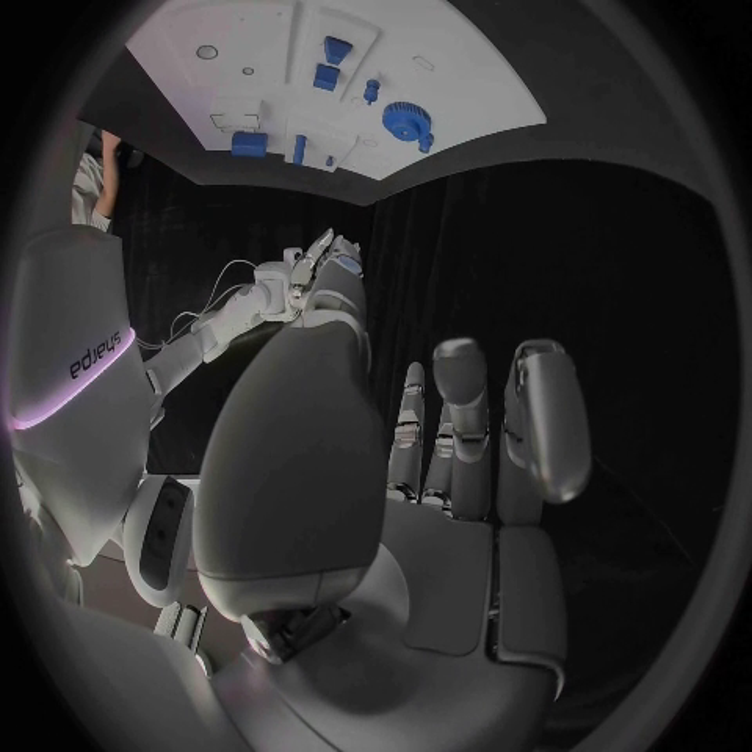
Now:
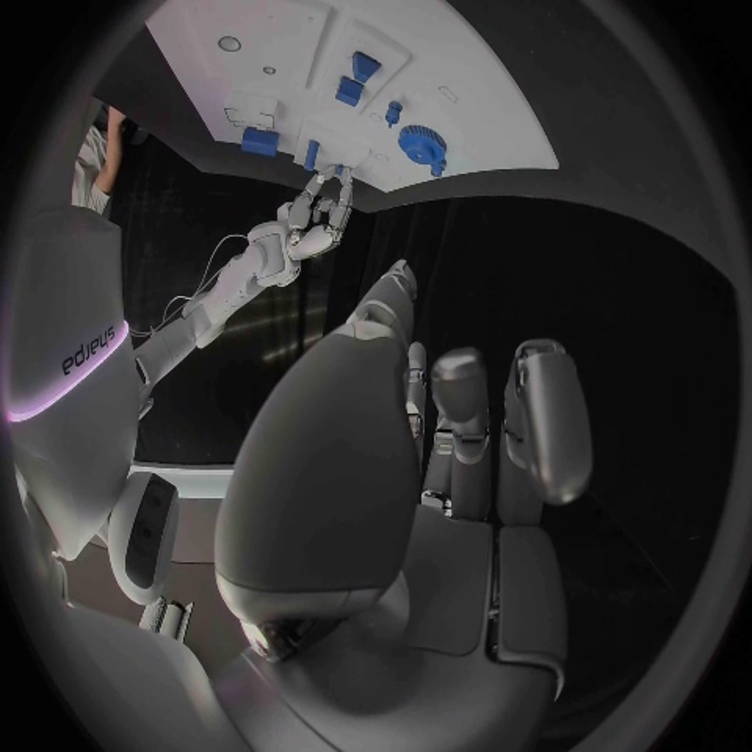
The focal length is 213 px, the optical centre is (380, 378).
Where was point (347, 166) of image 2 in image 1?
[336, 158]
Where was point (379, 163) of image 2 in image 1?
[368, 149]
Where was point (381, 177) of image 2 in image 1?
[372, 164]
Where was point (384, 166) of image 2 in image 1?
[373, 152]
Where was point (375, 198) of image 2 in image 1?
[369, 188]
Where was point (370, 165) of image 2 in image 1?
[359, 153]
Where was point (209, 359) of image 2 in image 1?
[219, 370]
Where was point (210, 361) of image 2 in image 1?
[221, 371]
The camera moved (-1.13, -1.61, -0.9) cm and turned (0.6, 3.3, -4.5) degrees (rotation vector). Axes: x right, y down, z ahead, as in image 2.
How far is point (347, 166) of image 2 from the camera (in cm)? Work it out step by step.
Same point in image 1: (336, 158)
Lens distortion: too large to triangulate
Depth ≈ 30.9 cm
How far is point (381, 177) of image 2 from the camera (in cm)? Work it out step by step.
Same point in image 1: (372, 164)
Lens distortion: too large to triangulate
Depth ≈ 36.3 cm
